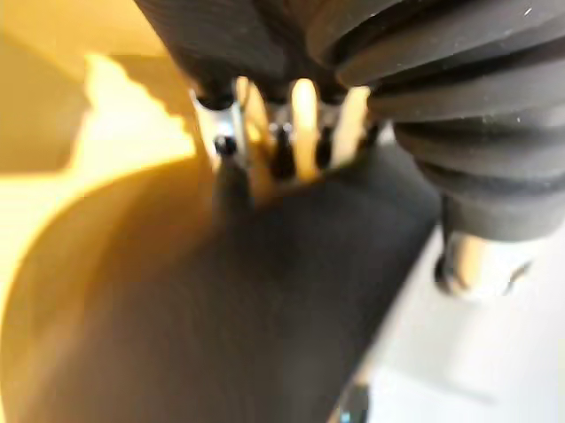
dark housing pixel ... (220, 335)
